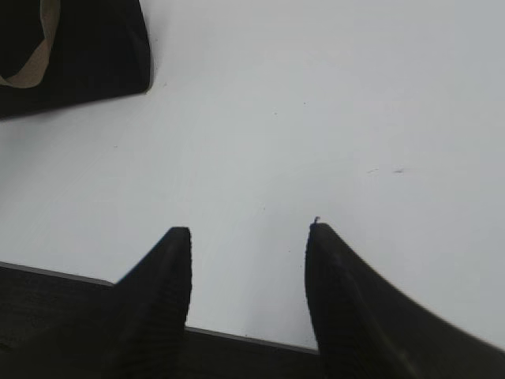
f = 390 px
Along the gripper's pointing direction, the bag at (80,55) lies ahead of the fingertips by 12.4 in.
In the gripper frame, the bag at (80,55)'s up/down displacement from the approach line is 0.8 in up.
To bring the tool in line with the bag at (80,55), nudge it left.
